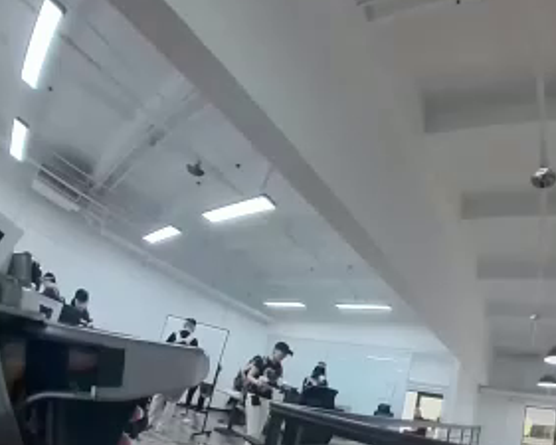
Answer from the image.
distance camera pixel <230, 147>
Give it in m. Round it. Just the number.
4.20

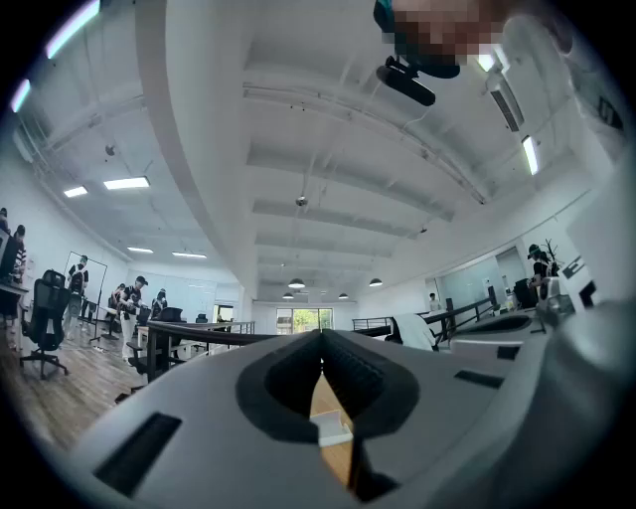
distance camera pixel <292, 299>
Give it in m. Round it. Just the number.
6.62

